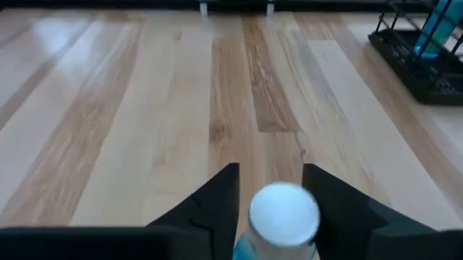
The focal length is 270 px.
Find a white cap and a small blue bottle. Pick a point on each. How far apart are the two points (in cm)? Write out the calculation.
White cap: pixel (283, 213), depth ≈ 8.0 cm
Small blue bottle: pixel (460, 4), depth ≈ 27.4 cm
Offset in the image plane ≈ 26.3 cm
Depth offset = 27.4 - 8.0 = 19.4 cm
Total distance = √(offset in the image plane² + depth offset²) = √(26.3² + 19.4²) = 32.7 cm
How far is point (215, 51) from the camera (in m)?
0.341
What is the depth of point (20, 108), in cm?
24.6
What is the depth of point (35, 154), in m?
0.206
